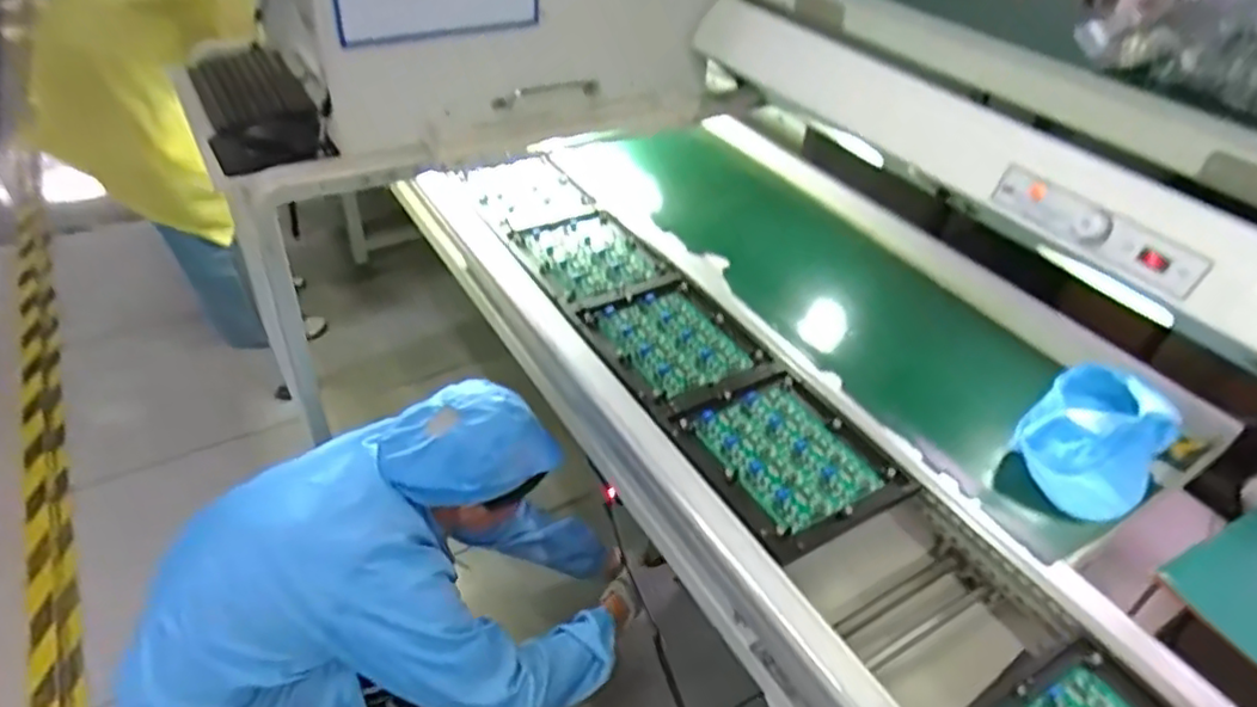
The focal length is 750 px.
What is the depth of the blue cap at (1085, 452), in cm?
95.6
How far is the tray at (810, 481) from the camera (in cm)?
97.1
